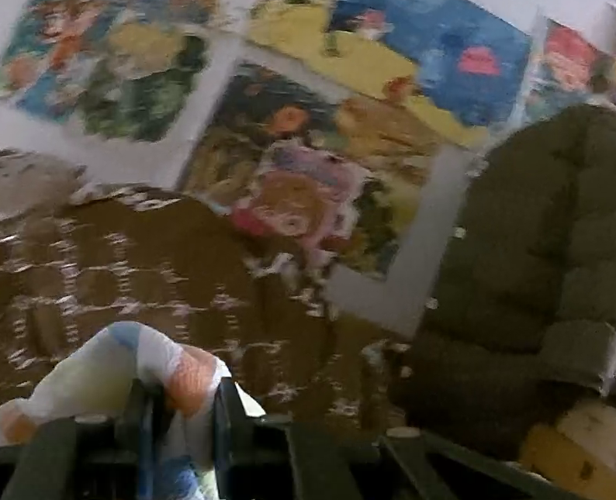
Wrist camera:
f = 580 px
From the camera's point of view, is the spot at (436, 189) more than 2 meters away? Format: JSON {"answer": false}
the spot at (369, 298) vs the spot at (245, 461), which is further away
Format: JSON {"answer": "spot at (369, 298)"}
Depth estimate for the spot at (109, 140), please. Report lengths in meters. Format: JSON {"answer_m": 1.22}
The spot at (363, 249) and the spot at (522, 232): which is further from the camera? Format: JSON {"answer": "spot at (363, 249)"}
At what distance from the camera does the spot at (590, 52) appear? Report lengths in meters. Format: JSON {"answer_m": 1.42}
